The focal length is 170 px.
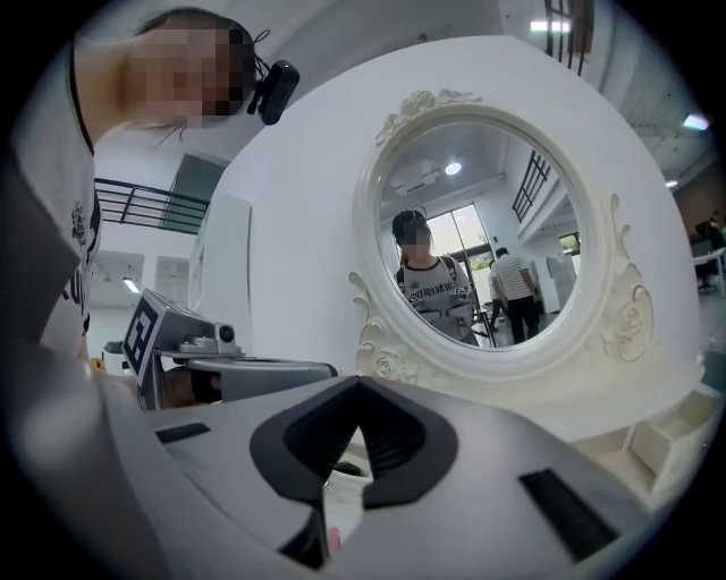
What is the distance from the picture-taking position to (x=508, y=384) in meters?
0.20

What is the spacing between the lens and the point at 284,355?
61.7 centimetres

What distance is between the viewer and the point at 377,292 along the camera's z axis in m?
0.36

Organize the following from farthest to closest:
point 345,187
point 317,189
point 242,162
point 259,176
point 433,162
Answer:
point 242,162
point 259,176
point 317,189
point 345,187
point 433,162

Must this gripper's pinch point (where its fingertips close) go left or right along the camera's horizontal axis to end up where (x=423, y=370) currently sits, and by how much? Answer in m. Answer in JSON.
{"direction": "right", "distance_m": 0.120}

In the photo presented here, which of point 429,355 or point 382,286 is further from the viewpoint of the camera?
point 382,286

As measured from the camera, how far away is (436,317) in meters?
0.32

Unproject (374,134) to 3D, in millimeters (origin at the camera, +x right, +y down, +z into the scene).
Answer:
(35, -498, 440)

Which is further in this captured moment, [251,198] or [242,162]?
[242,162]

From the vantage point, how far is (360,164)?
1.525ft

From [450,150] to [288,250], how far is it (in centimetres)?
62.9

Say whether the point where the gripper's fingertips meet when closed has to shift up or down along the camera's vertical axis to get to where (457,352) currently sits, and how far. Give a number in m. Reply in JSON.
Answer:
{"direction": "down", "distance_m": 0.057}

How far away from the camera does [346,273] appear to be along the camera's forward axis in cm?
46.8

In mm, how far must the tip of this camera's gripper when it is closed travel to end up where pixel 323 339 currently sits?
425

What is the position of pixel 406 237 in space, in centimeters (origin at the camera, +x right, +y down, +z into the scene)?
(9.8, -11.9, 38.0)

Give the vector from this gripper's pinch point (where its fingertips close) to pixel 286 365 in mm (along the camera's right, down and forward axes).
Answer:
(-41, -5, -10)

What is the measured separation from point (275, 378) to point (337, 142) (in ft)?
2.53

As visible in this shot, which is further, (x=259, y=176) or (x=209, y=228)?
(x=259, y=176)

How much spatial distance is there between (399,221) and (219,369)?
411mm

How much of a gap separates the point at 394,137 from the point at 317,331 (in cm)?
58.8

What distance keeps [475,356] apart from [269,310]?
0.75 meters

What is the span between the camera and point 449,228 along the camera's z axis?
0.35 meters

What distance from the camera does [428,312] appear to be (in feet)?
1.06

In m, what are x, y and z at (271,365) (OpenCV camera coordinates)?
(-0.057, 0.048, 0.094)

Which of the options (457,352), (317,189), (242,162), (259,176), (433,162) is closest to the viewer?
(457,352)

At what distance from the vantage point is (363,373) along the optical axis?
376mm

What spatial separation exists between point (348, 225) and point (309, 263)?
0.19 m
